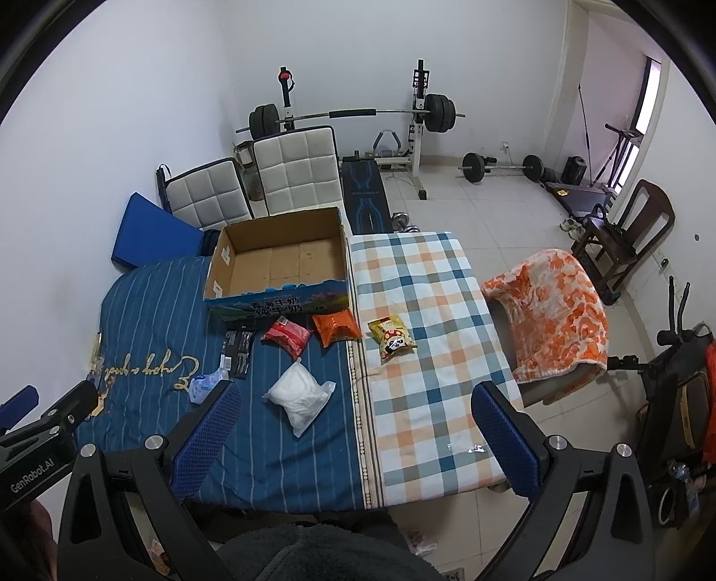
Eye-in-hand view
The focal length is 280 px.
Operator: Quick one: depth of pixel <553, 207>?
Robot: 2.10 m
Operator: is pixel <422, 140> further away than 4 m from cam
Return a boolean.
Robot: False
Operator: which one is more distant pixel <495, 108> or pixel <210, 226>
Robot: Pixel <495, 108>
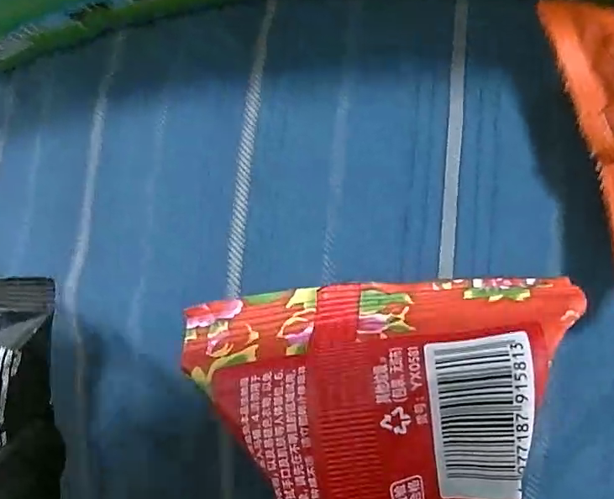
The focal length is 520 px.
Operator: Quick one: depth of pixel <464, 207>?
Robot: 0.15 m
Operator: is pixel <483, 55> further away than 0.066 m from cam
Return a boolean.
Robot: True
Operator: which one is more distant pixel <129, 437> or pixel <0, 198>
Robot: Pixel <0, 198>
